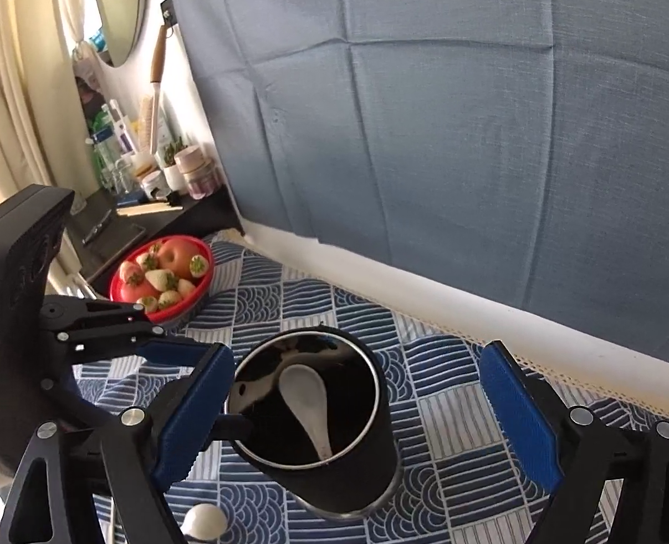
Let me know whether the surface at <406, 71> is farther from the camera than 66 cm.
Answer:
No
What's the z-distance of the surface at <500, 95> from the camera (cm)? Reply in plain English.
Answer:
The distance from the camera to the surface at <500, 95> is 24.1 cm.
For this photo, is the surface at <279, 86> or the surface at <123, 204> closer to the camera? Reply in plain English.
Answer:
Out of the surface at <279, 86> and the surface at <123, 204>, closest to the camera is the surface at <279, 86>.
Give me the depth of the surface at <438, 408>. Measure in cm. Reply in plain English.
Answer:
The distance between the lens and the surface at <438, 408> is 32.4 cm.
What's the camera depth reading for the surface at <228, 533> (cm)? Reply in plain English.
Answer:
The range from the camera to the surface at <228, 533> is 25.5 cm.
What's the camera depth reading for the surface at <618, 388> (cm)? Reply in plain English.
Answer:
From where the picture was taken, the surface at <618, 388> is about 27.7 cm away.
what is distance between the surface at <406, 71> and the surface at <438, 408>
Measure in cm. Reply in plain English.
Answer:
The vector from the surface at <406, 71> to the surface at <438, 408> has a length of 34.1 cm.
